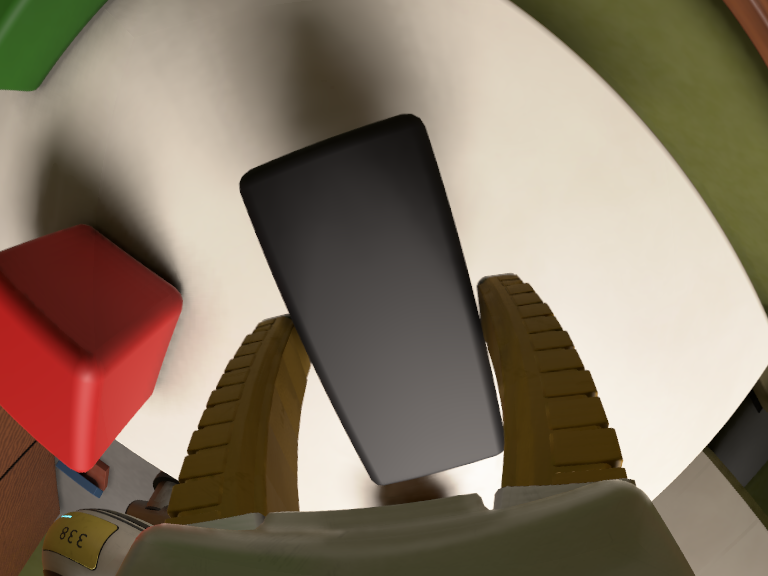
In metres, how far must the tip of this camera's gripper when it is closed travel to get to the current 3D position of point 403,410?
0.041

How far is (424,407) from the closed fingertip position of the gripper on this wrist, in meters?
0.043

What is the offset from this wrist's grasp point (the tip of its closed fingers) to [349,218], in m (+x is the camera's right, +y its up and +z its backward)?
(-0.016, 0.044, 0.027)

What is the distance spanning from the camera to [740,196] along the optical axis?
0.676m

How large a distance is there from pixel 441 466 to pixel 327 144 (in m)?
0.168

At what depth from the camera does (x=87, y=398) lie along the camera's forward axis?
6.29 inches

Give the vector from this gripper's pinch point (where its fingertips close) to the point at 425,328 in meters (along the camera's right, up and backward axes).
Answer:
(0.015, 0.000, 0.012)

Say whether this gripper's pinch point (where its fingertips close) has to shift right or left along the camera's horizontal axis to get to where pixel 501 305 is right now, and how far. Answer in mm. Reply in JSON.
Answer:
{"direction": "right", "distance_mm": 40}

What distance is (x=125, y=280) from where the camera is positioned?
0.736 ft

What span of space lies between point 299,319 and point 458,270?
70mm

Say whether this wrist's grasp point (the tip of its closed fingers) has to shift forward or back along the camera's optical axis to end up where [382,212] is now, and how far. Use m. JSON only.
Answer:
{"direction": "back", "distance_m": 0.028}

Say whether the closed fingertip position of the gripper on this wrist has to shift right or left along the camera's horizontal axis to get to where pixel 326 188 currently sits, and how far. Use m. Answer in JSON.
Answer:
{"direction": "left", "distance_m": 0.025}

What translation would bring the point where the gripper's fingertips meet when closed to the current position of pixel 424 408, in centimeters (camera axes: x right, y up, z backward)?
(1.6, -4.0, -0.2)

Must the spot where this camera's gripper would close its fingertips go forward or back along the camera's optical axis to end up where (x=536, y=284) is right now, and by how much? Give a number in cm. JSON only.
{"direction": "forward", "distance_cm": 10.2}

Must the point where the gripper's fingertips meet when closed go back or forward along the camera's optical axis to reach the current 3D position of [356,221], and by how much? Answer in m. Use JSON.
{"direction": "back", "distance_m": 0.027}

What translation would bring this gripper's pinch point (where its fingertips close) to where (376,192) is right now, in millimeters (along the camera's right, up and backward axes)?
(-6, 54, 30)

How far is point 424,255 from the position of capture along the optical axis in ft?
0.477

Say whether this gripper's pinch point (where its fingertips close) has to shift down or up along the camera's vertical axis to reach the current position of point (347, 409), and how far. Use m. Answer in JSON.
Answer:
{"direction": "down", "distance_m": 0.040}

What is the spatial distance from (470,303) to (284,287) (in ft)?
0.257

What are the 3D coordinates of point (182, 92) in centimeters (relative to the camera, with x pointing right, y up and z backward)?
(-15.0, 14.5, -22.0)
